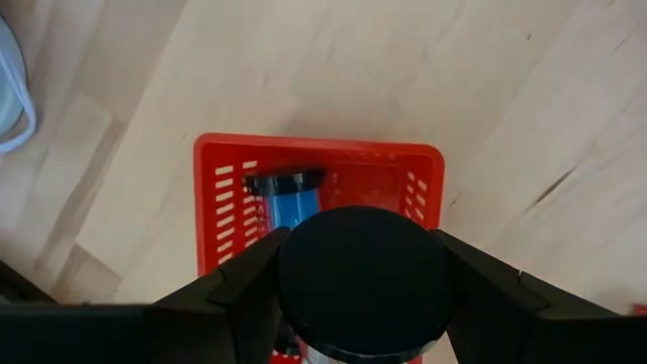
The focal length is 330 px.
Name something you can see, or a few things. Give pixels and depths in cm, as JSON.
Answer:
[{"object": "red tray", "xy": [364, 182], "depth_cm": 19.7}]

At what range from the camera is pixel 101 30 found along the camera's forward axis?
211 millimetres

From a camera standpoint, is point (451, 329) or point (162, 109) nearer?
point (451, 329)

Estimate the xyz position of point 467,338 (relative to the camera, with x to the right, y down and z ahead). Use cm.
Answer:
(3.4, 3.7, 7.9)

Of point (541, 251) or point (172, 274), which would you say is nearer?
point (541, 251)

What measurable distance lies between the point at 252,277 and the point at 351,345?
0.026 meters

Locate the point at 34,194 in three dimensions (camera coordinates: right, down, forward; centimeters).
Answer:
(-22.2, 0.7, 24.6)

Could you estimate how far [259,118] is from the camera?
0.204 metres

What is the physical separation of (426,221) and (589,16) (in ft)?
0.447

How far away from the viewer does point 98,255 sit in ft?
0.808

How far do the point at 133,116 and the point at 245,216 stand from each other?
112mm

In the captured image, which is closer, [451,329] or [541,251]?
[451,329]

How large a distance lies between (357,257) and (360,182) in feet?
0.373

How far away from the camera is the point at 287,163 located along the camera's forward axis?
0.188m

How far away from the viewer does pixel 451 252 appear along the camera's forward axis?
0.086 meters

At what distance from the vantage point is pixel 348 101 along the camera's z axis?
193mm

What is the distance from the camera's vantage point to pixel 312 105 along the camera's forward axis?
0.197m

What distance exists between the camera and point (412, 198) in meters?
0.173
